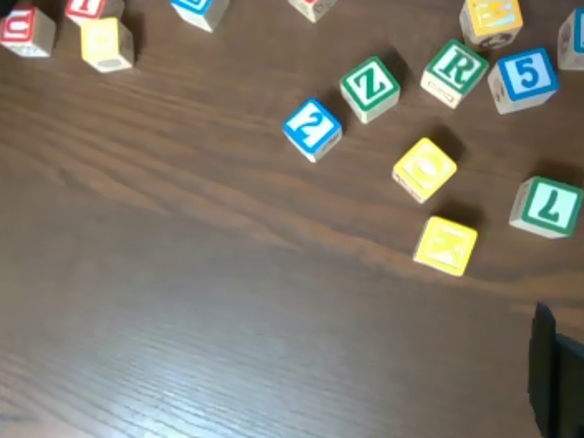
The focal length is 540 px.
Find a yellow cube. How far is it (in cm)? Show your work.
Pixel: (447, 241)
Endpoints: (422, 237), (470, 255)
Size in the image = sqrt((470 - 422)^2 + (255 - 237)^2) = 51 px
True size: about 3.1 cm
Depth = focal length * true size / size in the image = 540 * 3.1 / 51 = 32.8 cm
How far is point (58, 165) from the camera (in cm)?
44.0
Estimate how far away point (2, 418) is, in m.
0.422
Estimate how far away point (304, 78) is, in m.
0.404
